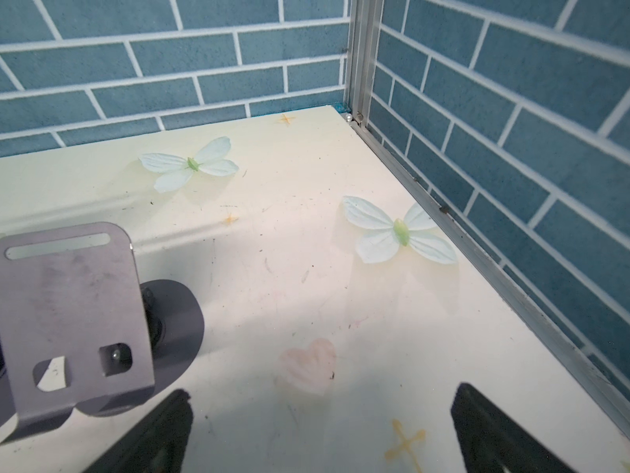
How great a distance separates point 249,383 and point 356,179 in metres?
0.218

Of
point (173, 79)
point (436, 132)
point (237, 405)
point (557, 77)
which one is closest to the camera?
point (237, 405)

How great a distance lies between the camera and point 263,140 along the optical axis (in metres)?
0.350

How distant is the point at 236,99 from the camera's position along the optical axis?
40.3cm

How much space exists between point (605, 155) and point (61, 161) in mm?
507

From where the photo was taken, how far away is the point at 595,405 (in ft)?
0.512

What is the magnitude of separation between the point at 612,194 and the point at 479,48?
0.159m

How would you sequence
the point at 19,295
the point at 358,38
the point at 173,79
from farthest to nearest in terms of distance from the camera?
1. the point at 358,38
2. the point at 173,79
3. the point at 19,295

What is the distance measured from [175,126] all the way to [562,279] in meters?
0.487

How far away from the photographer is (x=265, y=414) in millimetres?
152

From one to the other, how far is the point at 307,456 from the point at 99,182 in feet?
1.049

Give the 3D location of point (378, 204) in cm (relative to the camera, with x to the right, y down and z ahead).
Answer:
(6.6, -2.9, 27.3)

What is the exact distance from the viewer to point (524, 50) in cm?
21.2

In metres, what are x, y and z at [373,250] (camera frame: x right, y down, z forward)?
(0.052, 0.012, 0.234)

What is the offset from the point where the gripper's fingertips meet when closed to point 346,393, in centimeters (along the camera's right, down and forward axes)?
(1.9, 3.6, 6.7)

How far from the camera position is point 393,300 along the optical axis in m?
0.201

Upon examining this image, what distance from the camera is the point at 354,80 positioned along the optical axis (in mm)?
423

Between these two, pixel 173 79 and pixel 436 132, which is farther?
pixel 173 79

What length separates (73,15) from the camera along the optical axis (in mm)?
293

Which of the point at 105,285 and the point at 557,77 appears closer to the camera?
the point at 105,285

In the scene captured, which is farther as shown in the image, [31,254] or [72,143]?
[72,143]

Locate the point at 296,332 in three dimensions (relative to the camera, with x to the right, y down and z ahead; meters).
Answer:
(-0.013, 0.063, 0.184)

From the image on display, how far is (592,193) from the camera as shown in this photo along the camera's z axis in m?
0.190

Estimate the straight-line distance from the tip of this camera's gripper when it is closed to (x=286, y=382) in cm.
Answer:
7.9

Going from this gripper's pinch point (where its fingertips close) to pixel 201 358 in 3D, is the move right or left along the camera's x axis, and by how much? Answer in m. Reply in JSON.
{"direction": "left", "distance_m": 0.074}

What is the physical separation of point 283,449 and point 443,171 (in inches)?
12.44

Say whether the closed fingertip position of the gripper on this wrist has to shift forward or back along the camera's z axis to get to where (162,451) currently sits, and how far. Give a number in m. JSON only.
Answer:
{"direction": "back", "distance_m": 0.017}
